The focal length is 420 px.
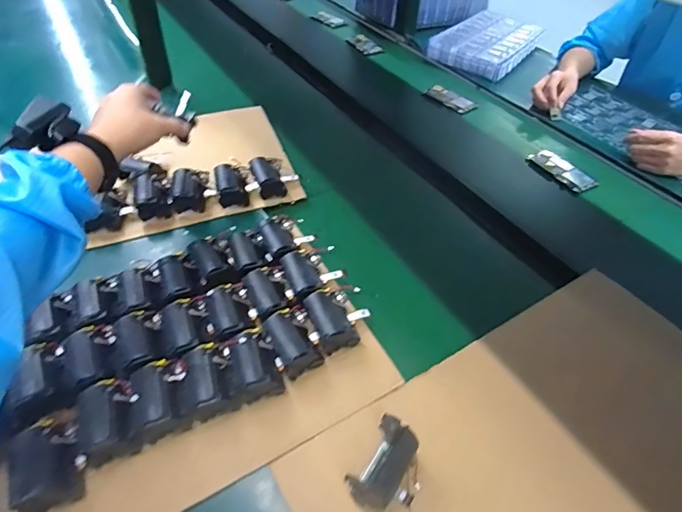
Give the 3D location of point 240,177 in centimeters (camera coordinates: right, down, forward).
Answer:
(-16.2, -12.6, 67.2)

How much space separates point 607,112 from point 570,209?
357mm

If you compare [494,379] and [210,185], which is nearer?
[494,379]

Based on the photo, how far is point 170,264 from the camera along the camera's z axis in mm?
535

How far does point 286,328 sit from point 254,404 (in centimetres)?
8.6

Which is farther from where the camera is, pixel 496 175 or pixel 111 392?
pixel 496 175

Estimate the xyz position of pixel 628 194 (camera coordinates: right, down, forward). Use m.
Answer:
(0.550, -0.118, 0.813)

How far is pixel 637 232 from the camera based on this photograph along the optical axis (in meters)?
0.720

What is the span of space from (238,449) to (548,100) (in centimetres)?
90.9

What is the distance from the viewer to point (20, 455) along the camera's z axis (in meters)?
0.379

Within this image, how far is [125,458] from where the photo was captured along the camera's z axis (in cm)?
41.4

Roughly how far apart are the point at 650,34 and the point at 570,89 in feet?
0.913

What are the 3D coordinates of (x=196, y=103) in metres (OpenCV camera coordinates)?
(-0.358, -0.379, 1.031)

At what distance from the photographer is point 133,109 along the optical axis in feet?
1.572

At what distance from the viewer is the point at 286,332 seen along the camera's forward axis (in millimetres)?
469

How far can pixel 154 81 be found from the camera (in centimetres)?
89.3

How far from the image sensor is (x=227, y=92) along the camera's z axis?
3.479ft

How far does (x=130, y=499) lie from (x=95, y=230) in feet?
1.273

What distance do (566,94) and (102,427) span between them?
1.037 m

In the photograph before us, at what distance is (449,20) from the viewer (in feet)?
4.173

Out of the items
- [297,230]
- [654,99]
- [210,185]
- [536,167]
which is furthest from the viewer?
[654,99]

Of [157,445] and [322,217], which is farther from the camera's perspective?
[322,217]

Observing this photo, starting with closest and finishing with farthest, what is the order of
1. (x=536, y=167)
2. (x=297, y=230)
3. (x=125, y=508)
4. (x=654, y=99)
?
(x=125, y=508)
(x=297, y=230)
(x=536, y=167)
(x=654, y=99)
